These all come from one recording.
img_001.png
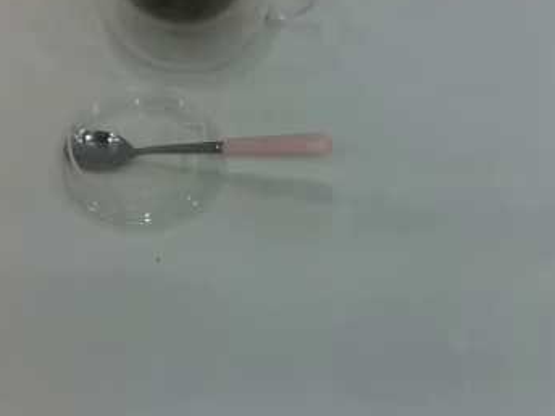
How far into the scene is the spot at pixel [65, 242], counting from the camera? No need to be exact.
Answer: approx. 520 mm
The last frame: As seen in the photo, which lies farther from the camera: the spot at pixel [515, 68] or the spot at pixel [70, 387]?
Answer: the spot at pixel [515, 68]
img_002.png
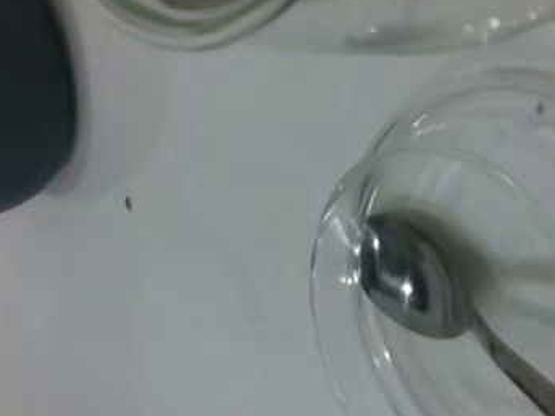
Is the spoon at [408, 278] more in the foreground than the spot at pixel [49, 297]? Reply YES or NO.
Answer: YES
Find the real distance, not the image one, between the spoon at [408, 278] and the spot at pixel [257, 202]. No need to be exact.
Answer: approx. 64 mm
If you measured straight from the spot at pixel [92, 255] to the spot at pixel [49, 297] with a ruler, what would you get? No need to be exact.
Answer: approx. 48 mm
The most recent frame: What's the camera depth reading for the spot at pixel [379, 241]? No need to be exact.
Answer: approx. 219 mm
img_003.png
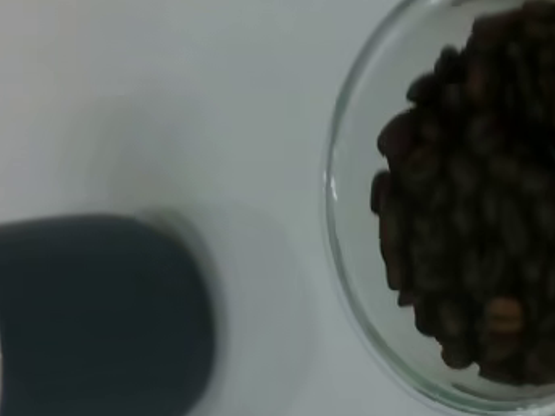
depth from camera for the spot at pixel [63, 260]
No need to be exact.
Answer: approx. 349 mm
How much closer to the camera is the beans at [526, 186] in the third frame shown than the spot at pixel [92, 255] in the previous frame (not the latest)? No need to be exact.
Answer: 148 mm
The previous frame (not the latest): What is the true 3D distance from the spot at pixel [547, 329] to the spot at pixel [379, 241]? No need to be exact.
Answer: approx. 43 mm
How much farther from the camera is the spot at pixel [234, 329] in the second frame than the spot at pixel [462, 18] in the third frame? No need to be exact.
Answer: 77 mm
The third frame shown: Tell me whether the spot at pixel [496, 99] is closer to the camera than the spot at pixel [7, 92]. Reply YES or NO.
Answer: YES
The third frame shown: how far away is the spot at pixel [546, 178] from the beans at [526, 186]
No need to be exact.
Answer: approx. 4 mm
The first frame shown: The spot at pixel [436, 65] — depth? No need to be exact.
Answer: approx. 590 mm
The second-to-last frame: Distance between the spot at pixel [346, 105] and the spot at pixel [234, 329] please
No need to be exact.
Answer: approx. 88 mm
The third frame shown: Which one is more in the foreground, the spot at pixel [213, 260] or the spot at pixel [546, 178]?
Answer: the spot at pixel [546, 178]
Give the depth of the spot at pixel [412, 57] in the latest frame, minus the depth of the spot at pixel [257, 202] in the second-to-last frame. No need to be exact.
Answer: -49 mm
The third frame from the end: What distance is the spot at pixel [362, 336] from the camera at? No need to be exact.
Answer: approx. 496 mm
